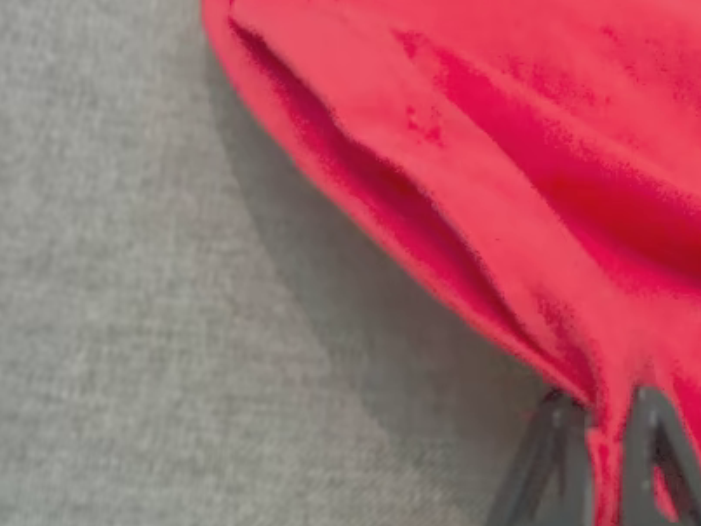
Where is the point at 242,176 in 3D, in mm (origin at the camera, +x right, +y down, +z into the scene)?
(-17, -14, 153)

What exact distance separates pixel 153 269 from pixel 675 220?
0.088 m

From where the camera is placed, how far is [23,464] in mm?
118

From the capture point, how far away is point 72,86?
15.9 centimetres

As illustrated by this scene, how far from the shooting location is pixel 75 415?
123mm

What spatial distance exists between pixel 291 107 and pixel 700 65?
82 mm

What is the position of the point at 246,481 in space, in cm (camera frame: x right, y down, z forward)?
(-1.4, 3.0, 12.0)

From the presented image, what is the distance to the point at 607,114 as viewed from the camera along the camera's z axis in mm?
163

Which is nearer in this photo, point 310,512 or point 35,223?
point 310,512

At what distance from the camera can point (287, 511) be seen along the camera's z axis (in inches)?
4.63

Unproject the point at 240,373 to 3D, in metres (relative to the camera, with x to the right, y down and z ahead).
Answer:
(-0.015, 0.016, 0.129)

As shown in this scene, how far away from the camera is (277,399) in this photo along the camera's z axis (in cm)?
12.8

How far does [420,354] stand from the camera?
13.6cm

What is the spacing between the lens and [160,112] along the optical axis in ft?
0.520

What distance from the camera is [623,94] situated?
166 millimetres

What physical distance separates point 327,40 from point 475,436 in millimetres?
75

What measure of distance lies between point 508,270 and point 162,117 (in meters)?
0.068

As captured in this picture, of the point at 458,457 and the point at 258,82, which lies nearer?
the point at 458,457

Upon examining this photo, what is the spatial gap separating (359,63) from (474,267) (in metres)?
0.044

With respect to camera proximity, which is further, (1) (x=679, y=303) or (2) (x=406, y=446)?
(1) (x=679, y=303)

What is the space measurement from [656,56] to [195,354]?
10.8 cm
